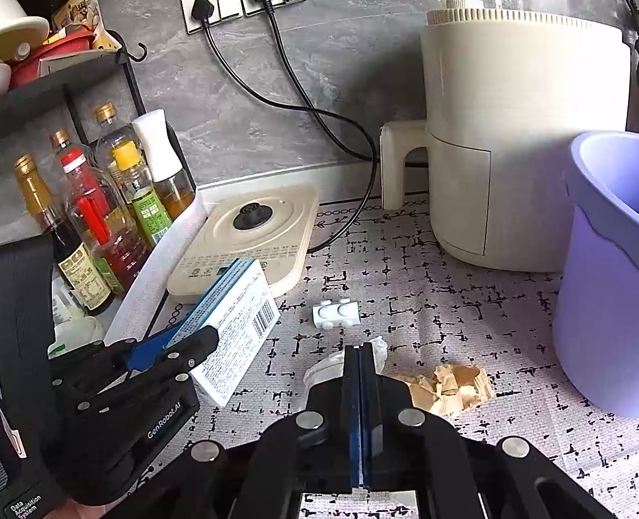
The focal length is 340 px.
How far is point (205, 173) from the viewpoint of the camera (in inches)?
20.99

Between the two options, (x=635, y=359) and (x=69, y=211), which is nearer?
(x=635, y=359)

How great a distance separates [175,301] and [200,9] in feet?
1.280

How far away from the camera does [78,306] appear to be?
16.15 inches

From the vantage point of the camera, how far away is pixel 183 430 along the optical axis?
0.836ft

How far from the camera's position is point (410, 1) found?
33.3 cm

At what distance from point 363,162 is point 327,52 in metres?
0.173

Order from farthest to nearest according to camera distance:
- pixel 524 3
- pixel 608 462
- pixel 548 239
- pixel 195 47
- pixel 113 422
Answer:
pixel 195 47 → pixel 524 3 → pixel 548 239 → pixel 608 462 → pixel 113 422

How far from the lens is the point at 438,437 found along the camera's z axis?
0.064 m

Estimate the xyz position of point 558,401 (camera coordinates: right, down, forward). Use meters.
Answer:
(0.182, 0.110, 0.195)

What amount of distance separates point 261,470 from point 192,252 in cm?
40.8

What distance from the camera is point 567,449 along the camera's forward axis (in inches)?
6.41

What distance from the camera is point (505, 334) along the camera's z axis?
0.259 meters

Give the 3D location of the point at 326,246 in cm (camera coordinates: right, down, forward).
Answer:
(0.8, -1.7, 42.0)

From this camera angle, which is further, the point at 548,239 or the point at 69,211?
the point at 69,211

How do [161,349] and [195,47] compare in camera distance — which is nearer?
[161,349]

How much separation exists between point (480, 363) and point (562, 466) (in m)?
0.113

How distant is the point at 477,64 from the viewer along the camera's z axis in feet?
0.669

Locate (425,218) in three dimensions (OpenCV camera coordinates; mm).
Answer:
(136, -53, 419)

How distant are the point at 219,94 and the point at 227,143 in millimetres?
81

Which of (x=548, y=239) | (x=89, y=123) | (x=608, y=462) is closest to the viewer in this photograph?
(x=608, y=462)

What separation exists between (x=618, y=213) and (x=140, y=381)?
240mm

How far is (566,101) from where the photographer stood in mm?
185
